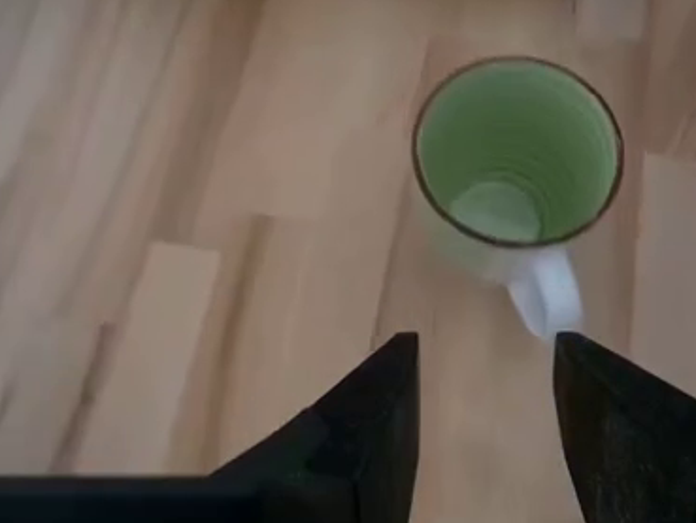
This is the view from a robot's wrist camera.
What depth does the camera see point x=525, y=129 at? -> Maybe 11 inches.
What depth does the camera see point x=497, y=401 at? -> Maybe 12 inches.
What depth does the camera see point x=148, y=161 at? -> Maybe 15 inches.
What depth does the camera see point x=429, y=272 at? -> Maybe 13 inches.
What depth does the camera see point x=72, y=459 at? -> Maybe 13 inches.
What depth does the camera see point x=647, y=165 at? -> Maybe 14 inches.
